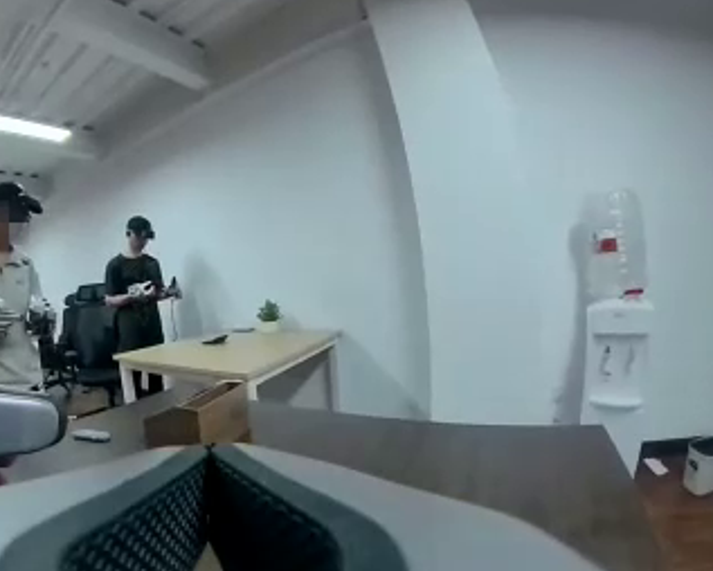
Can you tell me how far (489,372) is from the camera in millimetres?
1607

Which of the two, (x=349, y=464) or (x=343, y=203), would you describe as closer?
(x=349, y=464)

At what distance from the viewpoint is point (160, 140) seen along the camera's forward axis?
2.259 meters

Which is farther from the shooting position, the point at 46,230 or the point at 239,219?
the point at 46,230

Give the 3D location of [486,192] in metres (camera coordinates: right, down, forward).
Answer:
(0.581, -0.393, 1.524)

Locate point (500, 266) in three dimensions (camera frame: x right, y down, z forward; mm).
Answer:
(630, -79, 1545)

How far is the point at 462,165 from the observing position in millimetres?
1538

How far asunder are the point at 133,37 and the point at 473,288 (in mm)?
2202

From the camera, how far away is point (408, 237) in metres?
1.849

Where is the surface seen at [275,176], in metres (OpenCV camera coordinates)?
(-0.473, -0.686, 2.023)

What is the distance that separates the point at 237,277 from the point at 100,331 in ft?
4.174

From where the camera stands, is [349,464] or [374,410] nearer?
[349,464]

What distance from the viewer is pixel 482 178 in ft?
4.985

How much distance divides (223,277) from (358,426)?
1.771 metres

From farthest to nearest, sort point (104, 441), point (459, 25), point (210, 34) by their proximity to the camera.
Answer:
1. point (210, 34)
2. point (459, 25)
3. point (104, 441)

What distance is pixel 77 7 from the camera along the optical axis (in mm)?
996

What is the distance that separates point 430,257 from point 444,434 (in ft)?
3.433

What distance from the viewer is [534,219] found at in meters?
1.520

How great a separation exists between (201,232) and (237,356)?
3.972 feet

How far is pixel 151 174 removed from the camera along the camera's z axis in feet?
7.619

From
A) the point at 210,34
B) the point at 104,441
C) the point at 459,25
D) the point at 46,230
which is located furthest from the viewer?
the point at 46,230

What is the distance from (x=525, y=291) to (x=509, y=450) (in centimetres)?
105.8

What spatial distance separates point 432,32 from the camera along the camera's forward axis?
4.821ft
